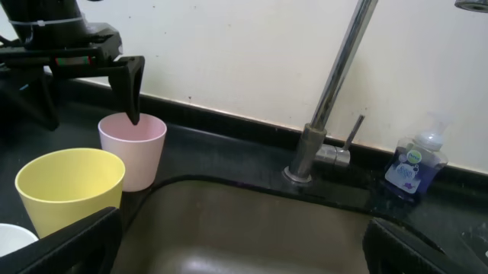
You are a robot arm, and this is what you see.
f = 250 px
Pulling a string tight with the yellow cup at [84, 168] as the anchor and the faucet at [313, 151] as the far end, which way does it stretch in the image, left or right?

right

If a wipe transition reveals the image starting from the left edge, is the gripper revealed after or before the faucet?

before

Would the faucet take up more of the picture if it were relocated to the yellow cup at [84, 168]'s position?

yes

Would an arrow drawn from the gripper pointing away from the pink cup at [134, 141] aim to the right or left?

right

